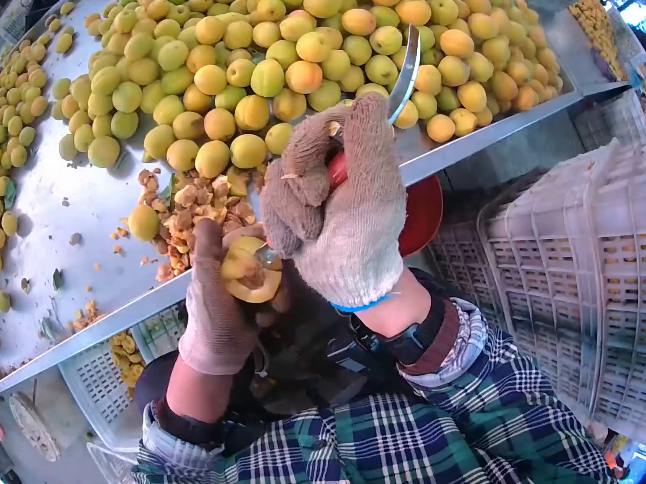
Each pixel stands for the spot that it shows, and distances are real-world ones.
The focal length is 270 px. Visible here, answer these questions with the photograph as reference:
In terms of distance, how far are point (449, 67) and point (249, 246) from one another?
0.34 m

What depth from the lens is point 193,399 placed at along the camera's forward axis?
0.19m

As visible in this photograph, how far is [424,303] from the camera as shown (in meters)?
0.18

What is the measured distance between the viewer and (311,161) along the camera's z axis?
0.14 meters

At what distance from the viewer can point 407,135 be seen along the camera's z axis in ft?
1.16

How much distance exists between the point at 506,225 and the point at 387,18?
0.41 m

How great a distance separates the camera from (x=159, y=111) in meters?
0.27

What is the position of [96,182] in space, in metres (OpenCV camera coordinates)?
(-0.349, -0.091, 0.293)

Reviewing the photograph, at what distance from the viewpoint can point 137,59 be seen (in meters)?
0.23

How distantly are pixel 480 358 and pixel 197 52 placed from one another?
1.507 ft

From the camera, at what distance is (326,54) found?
250 millimetres

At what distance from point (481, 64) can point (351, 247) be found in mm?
343

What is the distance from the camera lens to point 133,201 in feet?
1.00

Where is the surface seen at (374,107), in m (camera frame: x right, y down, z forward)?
(0.025, -0.065, 0.115)

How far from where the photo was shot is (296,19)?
0.24m

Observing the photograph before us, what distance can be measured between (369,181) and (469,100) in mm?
307

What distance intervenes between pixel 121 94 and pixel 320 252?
1.142 feet

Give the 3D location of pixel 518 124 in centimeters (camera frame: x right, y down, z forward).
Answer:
(32.9, -19.1, 32.3)
